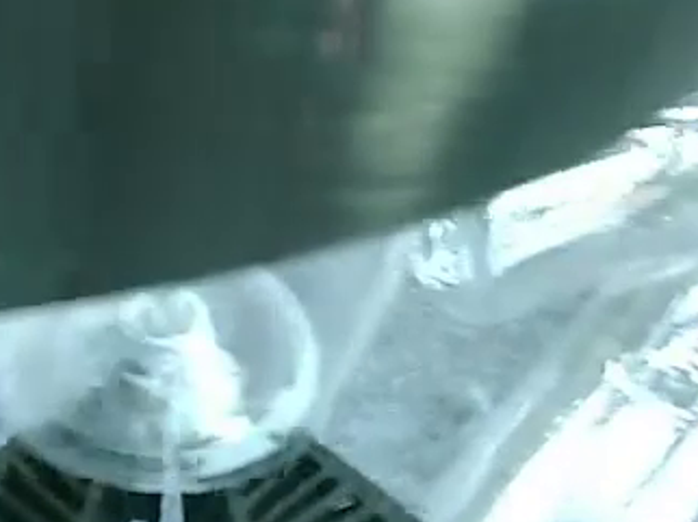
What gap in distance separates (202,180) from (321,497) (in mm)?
62

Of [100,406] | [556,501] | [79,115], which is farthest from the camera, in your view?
[556,501]

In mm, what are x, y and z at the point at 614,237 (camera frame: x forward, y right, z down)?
(226, 58, -6)

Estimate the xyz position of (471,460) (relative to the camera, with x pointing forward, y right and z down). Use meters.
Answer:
(0.192, 0.023, 0.038)

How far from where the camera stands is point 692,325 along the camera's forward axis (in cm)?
21.6

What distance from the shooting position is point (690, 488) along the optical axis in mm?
196

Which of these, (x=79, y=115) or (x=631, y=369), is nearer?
(x=79, y=115)

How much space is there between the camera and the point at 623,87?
0.058 m

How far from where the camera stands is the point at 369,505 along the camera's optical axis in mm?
100

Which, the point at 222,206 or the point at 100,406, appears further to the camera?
the point at 100,406

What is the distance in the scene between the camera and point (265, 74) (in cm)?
4.3

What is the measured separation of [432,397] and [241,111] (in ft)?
0.519

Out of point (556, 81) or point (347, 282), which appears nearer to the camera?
point (556, 81)

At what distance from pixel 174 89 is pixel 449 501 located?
15.6 cm

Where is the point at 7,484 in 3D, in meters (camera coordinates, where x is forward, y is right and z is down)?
(0.099, -0.035, 0.023)

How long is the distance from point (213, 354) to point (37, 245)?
66 millimetres

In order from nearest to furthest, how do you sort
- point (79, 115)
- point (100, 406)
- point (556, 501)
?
point (79, 115) < point (100, 406) < point (556, 501)

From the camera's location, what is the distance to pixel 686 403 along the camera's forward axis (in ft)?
0.676

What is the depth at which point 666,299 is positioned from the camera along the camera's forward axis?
219mm

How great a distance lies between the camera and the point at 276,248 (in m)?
0.051

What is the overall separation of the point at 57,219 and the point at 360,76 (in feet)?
0.051

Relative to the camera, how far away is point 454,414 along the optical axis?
0.644ft
